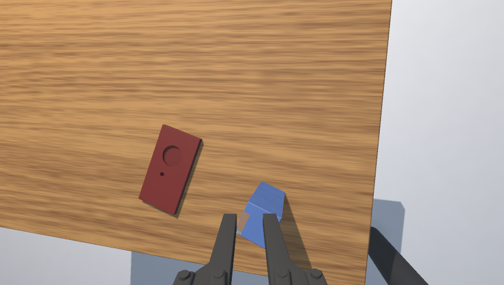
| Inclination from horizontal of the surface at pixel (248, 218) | 0 deg |
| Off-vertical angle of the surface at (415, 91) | 90 deg |
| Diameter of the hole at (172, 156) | 3.5 cm |
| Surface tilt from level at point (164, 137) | 0 deg |
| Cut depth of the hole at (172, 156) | 0.4 cm |
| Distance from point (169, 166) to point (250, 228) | 18.8 cm |
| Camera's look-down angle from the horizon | 80 deg |
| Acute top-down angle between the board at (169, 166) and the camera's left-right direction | 69 deg |
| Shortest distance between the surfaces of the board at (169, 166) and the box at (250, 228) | 11.0 cm |
